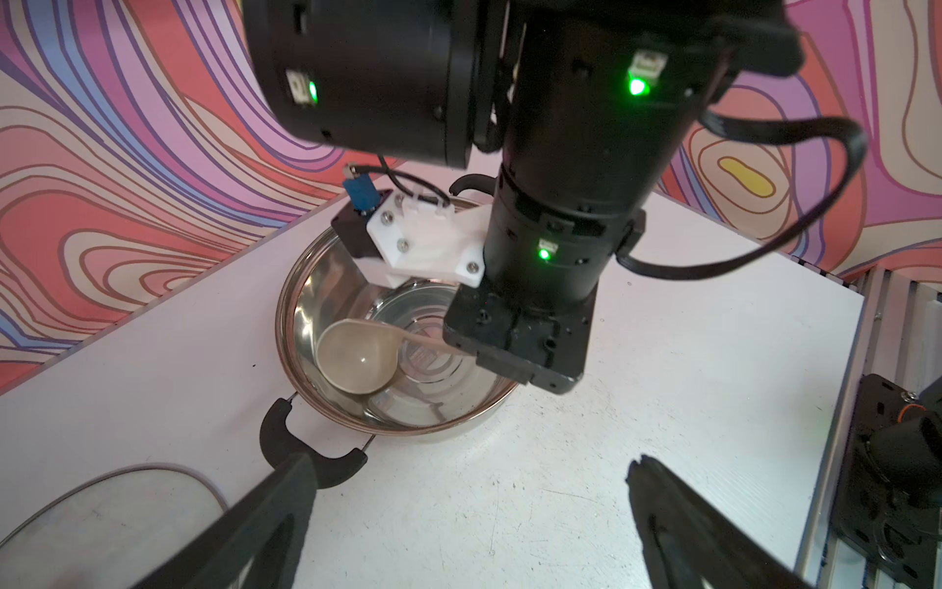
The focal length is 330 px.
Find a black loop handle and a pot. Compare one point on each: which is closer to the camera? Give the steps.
Black loop handle: at (335, 471), depth ~ 23.0 cm
Pot: at (443, 393), depth ~ 38.0 cm
Compare the depths: 23.0 < 38.0
Answer: black loop handle
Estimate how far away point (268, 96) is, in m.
0.087
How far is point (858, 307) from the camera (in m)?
0.453
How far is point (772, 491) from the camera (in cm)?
32.8
